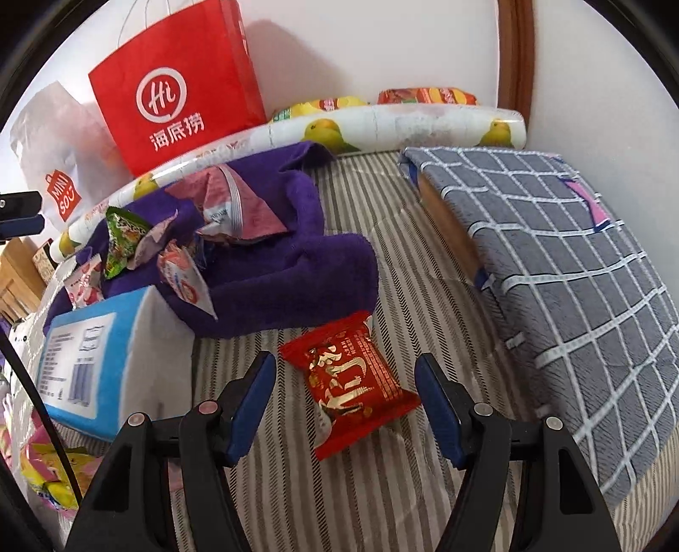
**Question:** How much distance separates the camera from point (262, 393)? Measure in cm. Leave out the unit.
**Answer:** 9.6

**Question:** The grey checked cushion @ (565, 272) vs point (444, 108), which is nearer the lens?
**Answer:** grey checked cushion @ (565, 272)

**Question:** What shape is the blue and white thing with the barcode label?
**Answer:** Boxy, with flat sides

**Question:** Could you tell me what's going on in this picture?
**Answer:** A two-fingered gripper is reaching towards a shiny red packet lying on striped fabric. Behind it are a crumpled purple cloth with several snack wrappers on it, a long roll with a fruit print, and a red and a white shopping bag against the wall. A grey padded item with a white grid pattern sits on the right.

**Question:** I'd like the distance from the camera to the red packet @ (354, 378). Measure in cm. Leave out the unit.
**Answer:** 11.6

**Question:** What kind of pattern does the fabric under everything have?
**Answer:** Stripes

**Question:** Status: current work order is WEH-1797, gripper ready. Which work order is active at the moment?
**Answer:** The active work order is WEH-1797.

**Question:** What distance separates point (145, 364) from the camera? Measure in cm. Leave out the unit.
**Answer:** 10.0

